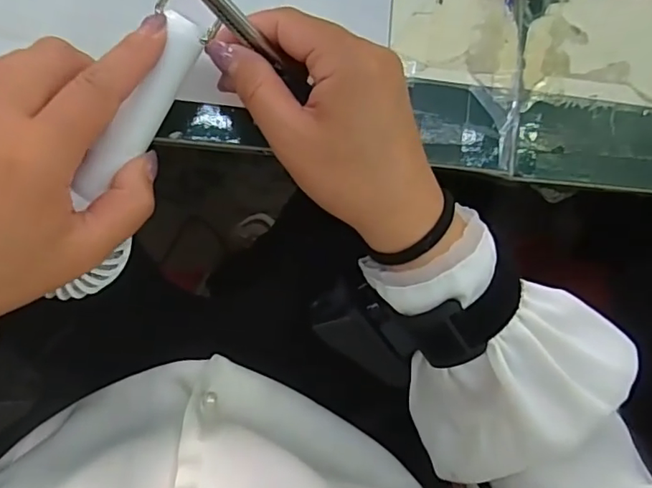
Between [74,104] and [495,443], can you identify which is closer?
[74,104]

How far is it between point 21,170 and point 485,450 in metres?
0.24

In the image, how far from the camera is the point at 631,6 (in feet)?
1.09

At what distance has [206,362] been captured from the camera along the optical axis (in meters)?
0.32

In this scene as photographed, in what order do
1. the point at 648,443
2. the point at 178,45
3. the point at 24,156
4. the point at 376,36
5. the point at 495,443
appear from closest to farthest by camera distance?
the point at 24,156 < the point at 178,45 < the point at 495,443 < the point at 376,36 < the point at 648,443

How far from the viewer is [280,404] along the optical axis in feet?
1.05

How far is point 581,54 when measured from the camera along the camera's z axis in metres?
0.33

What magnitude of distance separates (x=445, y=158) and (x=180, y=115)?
0.16m

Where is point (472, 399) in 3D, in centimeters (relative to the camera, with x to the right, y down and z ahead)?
(7.2, 7.7, 27.7)

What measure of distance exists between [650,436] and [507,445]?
1.683 ft

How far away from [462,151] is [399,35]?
7.7cm

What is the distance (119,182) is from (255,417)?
14.9 centimetres

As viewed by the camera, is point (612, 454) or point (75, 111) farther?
point (612, 454)

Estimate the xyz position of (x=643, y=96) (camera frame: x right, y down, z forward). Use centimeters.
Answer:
(19.7, -9.2, 33.6)

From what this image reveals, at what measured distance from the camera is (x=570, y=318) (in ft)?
0.90

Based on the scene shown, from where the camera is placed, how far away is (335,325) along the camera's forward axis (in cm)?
28.4

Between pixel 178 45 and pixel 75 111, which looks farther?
pixel 178 45

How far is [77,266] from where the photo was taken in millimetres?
227

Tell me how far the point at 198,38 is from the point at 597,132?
0.800ft

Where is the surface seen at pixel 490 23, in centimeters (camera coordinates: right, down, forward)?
(9.8, -13.2, 31.7)

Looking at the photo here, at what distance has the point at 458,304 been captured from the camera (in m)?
0.26

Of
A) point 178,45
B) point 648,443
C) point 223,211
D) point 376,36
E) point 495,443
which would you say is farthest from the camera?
point 223,211

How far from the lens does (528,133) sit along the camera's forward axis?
32.3 cm
